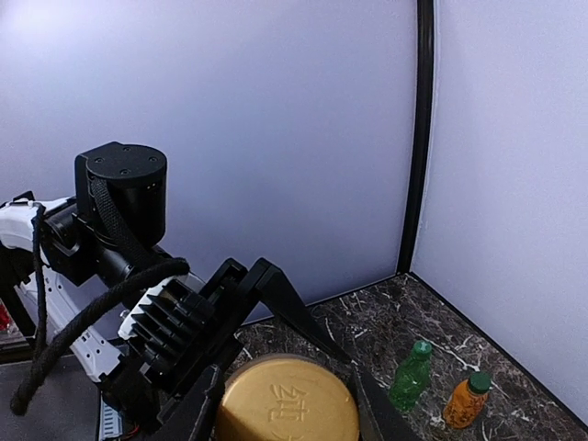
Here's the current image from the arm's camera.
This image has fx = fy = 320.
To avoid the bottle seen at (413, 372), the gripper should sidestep left.
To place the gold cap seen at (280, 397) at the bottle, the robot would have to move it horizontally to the right in the image.
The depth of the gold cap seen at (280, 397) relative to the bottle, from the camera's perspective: closer.
